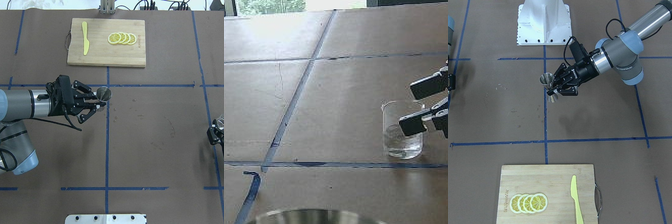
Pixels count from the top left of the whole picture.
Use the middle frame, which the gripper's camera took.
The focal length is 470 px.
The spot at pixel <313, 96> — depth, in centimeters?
Maybe 77.8 centimeters.
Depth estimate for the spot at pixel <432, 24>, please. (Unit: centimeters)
The depth is 110.1 centimeters.
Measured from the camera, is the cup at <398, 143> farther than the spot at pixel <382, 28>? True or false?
false
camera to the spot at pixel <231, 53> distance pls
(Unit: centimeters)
Estimated at 102.1 centimeters.
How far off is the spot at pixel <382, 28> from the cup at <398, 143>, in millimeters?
roughly 560 millimeters
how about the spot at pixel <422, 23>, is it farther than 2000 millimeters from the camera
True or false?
false
